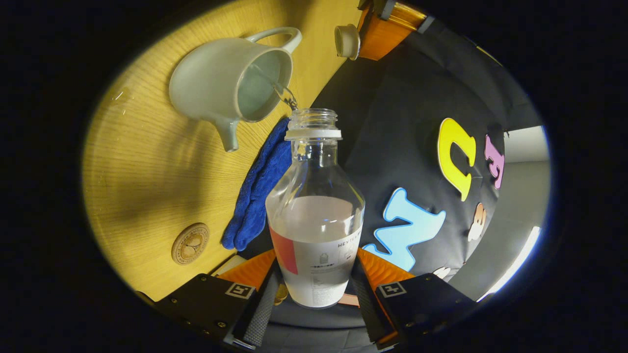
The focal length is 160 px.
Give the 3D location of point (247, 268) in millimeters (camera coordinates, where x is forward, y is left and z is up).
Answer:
(87, 48, -71)

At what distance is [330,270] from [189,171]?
0.568ft

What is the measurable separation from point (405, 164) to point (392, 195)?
119 mm

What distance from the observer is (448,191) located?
416 mm

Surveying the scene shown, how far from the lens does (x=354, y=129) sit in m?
0.44

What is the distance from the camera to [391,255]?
1.379 ft

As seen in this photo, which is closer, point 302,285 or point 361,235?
point 302,285

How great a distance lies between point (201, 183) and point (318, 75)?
0.42 m

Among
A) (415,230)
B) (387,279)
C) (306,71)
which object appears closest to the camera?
(387,279)

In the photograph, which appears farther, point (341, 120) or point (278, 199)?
point (341, 120)

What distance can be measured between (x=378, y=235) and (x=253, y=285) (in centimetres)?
43.4

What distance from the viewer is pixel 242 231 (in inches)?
10.87

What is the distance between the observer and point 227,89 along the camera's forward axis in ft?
0.22

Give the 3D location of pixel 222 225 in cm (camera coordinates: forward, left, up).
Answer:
(25.3, 17.9, -9.8)

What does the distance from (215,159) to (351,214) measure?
0.602ft

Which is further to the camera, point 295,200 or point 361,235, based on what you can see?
point 361,235

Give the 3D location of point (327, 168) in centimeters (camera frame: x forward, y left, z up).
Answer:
(7.9, -0.7, 0.7)

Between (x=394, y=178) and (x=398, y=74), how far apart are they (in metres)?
0.49

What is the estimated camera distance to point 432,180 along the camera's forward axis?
1.367 feet

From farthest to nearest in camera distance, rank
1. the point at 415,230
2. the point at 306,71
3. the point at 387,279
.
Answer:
1. the point at 415,230
2. the point at 306,71
3. the point at 387,279

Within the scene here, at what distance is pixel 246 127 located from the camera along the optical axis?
20.6 cm

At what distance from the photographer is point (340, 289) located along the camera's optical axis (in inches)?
3.79

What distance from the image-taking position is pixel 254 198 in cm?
29.3
